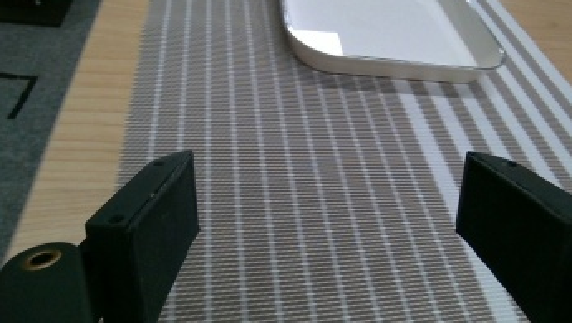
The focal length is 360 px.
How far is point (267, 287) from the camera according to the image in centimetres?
13.8

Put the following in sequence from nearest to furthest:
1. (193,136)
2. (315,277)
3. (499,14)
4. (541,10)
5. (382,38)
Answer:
(315,277) → (193,136) → (382,38) → (499,14) → (541,10)

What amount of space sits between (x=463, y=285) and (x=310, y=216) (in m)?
0.071

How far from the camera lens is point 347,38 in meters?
0.243

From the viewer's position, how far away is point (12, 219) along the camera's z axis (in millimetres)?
751

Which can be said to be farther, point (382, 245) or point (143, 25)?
point (143, 25)

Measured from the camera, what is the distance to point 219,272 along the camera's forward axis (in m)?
0.138

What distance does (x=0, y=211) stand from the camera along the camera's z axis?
0.758 meters

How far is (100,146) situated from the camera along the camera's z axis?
0.162 meters

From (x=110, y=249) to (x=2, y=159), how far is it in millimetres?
977

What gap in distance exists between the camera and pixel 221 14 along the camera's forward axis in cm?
23.5

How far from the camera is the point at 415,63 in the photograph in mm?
210

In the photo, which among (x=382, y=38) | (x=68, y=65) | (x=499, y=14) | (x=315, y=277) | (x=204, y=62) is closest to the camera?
(x=315, y=277)

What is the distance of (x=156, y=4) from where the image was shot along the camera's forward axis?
230mm

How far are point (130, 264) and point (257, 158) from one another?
111 mm

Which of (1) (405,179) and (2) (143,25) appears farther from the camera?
(2) (143,25)

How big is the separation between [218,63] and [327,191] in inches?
3.89

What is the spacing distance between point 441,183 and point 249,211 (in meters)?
0.100

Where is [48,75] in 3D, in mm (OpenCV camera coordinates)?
(-651, -237, 997)

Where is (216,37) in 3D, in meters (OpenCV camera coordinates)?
(-0.043, -0.076, 0.220)

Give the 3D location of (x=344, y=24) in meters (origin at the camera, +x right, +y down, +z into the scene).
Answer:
(0.042, -0.099, 0.254)

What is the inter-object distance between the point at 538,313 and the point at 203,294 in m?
0.104

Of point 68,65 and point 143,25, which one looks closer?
point 143,25
